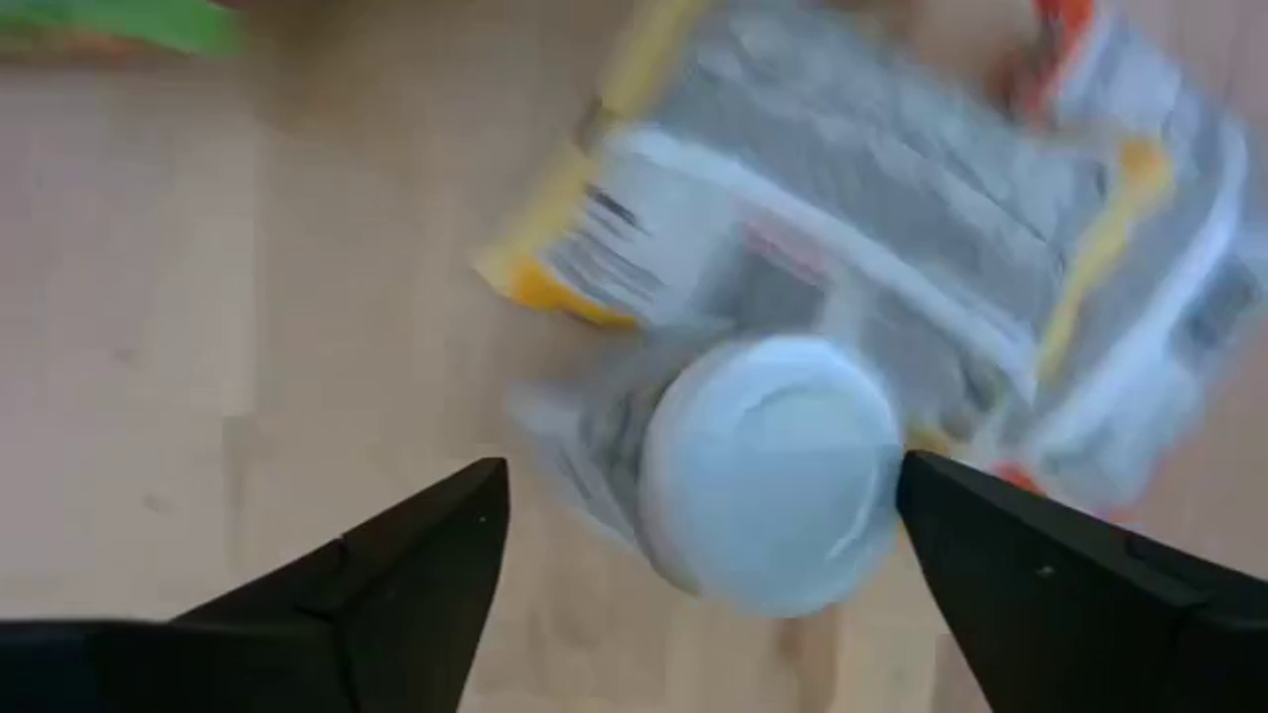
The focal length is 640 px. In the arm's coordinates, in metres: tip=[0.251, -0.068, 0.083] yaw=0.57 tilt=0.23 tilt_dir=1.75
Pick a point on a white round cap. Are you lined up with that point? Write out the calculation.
White round cap: pixel (775, 472)
Going straight down, the gripper lands at: (698, 474)
Gap right in the picture: about 0.011 m
Gap up in the picture: about 0.002 m
Picture right, in the arm's axes = (cos(yaw), sin(yaw)) = (cos(0.57), sin(0.57)) = (0.842, 0.540)
Picture up, in the arm's axes = (-sin(yaw), cos(yaw)) = (-0.540, 0.842)
Move = gap right * picture right + gap up * picture up = 0.011 * (0.842, 0.540) + 0.002 * (-0.540, 0.842) = (0.008, 0.008) m
Goal = tip + move = (0.251, -0.068) + (0.008, 0.008) = (0.259, -0.060) m
Distance to move = sqrt(0.008^2 + 0.008^2) = 0.011 m
Lined up (within 0.02 m)? 0.011 < 0.02, so yes
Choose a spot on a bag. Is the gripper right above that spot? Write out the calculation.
Bag: pixel (932, 256)
Going straight down, the gripper lands at: (698, 474)
Gap right in the picture: about 0.063 m
Gap up in the picture: about 0.038 m
Picture right, in the arm's axes = (cos(yaw), sin(yaw)) = (cos(0.57), sin(0.57)) = (0.842, 0.540)
Picture up, in the arm's axes = (-sin(yaw), cos(yaw)) = (-0.540, 0.842)
Move = gap right * picture right + gap up * picture up = 0.063 * (0.842, 0.540) + 0.038 * (-0.540, 0.842) = (0.033, 0.066) m
Goal = tip + move = (0.251, -0.068) + (0.033, 0.066) = (0.284, -0.002) m
Distance to move = sqrt(0.033^2 + 0.066^2) = 0.074 m
Lined up (within 0.02 m)? 0.074 >= 0.02, so no
